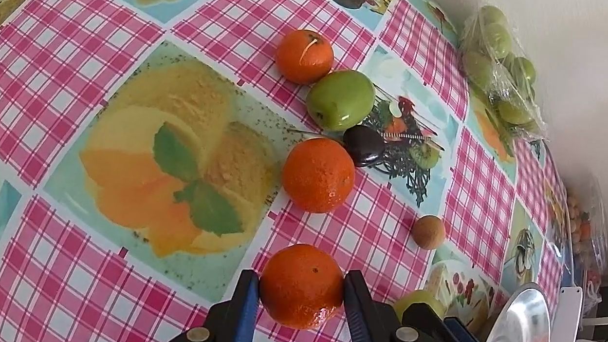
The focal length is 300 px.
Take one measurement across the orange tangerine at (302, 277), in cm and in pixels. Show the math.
Real size ~ 3.7 cm
Endpoints: (302, 243), (302, 330)
Apparent size = 330 - 243 = 87 px
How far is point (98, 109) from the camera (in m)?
0.134
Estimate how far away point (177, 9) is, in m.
0.162
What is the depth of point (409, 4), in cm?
28.7
